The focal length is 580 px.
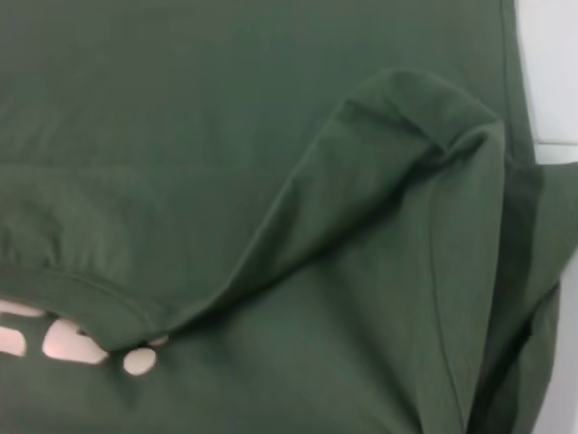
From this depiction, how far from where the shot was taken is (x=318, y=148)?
0.25 metres

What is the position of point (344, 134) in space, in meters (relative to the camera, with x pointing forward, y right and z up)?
(0.254, 0.024, 0.036)

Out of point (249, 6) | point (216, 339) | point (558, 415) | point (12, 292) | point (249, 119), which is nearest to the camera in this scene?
point (558, 415)

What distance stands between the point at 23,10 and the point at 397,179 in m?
0.39

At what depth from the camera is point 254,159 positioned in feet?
1.03

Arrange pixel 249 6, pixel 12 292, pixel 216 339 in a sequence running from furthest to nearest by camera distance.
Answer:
pixel 249 6 → pixel 12 292 → pixel 216 339

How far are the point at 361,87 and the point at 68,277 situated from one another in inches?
6.59

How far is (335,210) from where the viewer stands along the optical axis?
9.79 inches

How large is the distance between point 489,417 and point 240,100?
224 millimetres

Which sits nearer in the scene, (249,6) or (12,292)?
(12,292)

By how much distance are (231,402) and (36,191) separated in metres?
0.19

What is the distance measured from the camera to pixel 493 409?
0.21 m

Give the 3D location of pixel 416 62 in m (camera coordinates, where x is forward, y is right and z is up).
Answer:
(0.335, 0.073, 0.089)

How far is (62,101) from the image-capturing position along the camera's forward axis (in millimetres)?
393

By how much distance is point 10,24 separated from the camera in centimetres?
48.1

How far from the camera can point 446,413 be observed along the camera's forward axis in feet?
0.67

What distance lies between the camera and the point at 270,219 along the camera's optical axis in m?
0.24

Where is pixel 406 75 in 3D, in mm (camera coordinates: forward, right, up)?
(252, 51, 61)

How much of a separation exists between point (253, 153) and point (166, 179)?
0.05 m

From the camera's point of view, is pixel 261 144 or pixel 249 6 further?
pixel 249 6

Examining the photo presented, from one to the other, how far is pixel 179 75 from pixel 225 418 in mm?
232

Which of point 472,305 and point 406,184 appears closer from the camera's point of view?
point 472,305

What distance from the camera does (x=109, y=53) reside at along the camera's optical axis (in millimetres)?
417
